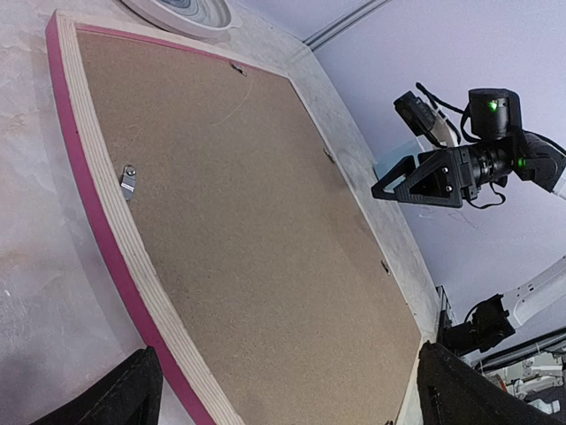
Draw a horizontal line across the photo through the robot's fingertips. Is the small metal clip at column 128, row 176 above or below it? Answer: Above
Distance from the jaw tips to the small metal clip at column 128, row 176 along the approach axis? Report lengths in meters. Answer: 0.086 m
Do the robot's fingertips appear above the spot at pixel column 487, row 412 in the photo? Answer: Yes
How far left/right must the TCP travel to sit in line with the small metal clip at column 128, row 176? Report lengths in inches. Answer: Left by 3.3 in
